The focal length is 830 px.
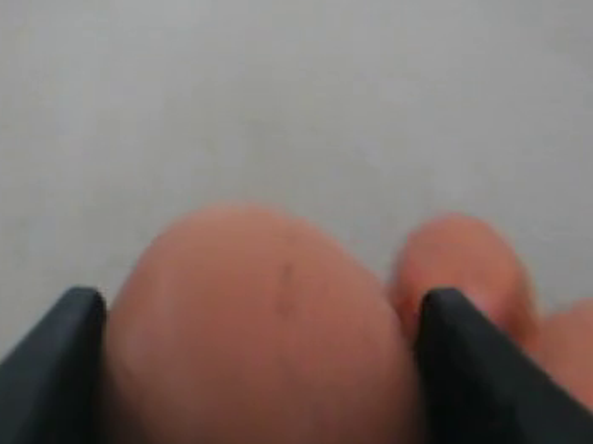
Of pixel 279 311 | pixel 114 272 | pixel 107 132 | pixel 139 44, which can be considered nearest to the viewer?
pixel 279 311

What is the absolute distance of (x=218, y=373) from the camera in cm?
9.4

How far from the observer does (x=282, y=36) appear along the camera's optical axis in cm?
57.2

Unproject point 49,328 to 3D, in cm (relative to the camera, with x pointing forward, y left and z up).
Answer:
(10.3, 3.0, -1.3)

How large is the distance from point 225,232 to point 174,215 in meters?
0.283

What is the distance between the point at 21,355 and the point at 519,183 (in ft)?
1.102

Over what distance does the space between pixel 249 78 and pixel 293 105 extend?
0.161 ft

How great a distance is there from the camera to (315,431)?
0.092m

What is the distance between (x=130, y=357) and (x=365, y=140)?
1.146ft

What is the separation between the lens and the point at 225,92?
1.634ft

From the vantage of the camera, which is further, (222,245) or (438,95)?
(438,95)

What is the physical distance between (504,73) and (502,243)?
0.877 ft

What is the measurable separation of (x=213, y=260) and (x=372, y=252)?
0.259m

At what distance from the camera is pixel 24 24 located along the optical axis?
23.99 inches

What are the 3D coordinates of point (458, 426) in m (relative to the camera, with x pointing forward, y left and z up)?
(0.101, -0.019, -0.023)

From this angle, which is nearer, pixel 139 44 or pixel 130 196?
pixel 130 196

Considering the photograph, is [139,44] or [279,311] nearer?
[279,311]

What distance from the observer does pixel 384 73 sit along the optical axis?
51.4 cm

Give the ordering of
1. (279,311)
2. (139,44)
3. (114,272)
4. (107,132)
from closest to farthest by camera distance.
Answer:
(279,311)
(114,272)
(107,132)
(139,44)

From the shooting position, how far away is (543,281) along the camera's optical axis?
341mm

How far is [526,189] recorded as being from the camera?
1.303 ft

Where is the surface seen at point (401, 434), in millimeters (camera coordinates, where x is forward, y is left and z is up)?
(100, -12, -24)

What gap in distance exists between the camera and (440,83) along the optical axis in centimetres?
49.8
